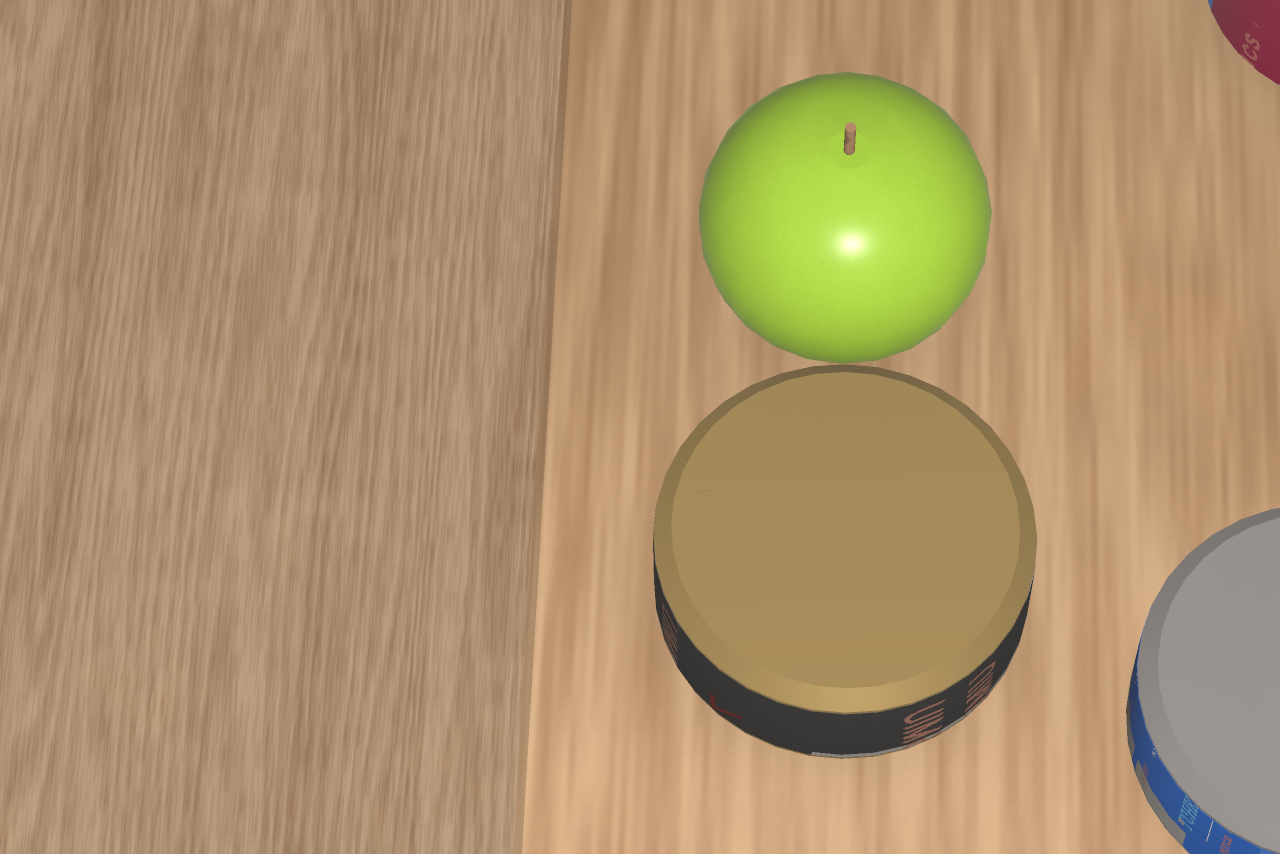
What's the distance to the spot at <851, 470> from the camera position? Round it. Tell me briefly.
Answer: I'd say 0.92 metres.
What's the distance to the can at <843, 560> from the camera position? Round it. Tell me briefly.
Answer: I'd say 0.91 metres.
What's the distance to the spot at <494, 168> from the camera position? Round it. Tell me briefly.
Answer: I'd say 1.89 metres.
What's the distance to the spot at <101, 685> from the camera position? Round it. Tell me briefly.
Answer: I'd say 1.77 metres.
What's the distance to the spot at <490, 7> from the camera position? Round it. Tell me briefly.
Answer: I'd say 1.92 metres.
